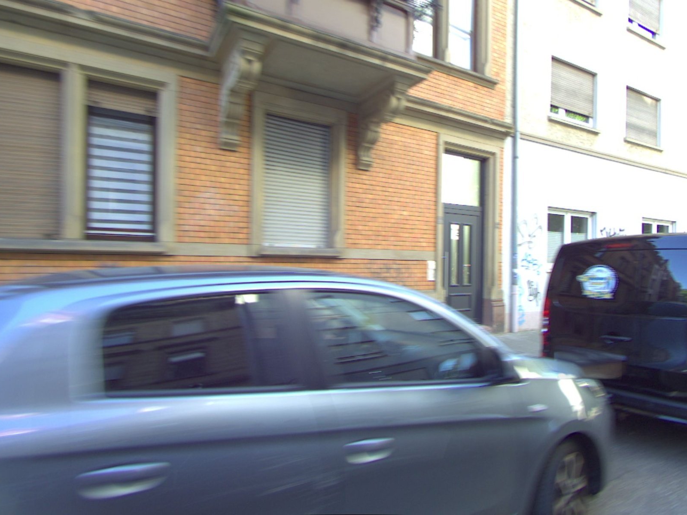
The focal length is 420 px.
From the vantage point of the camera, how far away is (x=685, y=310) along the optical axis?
10.4 ft

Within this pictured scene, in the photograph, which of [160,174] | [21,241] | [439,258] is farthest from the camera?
[439,258]

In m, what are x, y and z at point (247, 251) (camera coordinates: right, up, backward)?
(-1.32, 0.08, -5.90)

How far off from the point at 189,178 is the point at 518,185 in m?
6.47

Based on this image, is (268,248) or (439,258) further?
(439,258)

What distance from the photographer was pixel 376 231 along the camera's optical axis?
696 centimetres

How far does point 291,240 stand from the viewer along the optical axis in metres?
6.42

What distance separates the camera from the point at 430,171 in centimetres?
745

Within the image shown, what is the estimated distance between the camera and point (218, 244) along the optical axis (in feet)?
18.7

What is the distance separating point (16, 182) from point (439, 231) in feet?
20.3

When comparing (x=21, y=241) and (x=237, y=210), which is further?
(x=237, y=210)

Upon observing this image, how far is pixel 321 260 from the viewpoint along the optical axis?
255 inches

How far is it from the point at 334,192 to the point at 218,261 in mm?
2032

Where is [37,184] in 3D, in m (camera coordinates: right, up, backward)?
(-3.47, 0.80, -4.91)

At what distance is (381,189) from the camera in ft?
22.7

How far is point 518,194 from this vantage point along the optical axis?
8.68 metres

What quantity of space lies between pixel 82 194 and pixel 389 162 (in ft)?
14.5

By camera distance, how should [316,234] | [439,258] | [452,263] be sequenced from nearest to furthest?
1. [316,234]
2. [439,258]
3. [452,263]

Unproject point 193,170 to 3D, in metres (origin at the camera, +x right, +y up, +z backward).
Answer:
(-1.94, 1.08, -5.55)

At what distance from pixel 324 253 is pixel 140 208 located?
2546mm

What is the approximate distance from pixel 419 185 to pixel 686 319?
4688 mm

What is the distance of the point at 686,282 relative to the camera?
10.5ft

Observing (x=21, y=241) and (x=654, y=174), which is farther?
(x=654, y=174)
